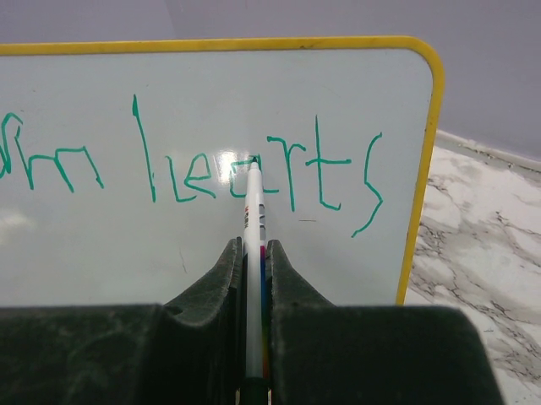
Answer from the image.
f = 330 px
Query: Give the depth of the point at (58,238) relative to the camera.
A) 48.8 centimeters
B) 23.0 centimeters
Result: B
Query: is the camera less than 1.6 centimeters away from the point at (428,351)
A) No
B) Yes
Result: A
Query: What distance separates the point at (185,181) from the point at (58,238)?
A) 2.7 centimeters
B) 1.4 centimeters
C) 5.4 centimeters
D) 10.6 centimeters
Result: D
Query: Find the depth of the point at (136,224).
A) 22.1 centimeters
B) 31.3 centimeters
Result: A
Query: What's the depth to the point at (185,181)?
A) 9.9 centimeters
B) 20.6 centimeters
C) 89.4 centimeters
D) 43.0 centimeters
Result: B
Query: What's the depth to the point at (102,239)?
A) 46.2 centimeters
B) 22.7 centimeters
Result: B
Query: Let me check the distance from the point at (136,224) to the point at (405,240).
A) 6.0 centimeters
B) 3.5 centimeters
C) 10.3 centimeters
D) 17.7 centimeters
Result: D
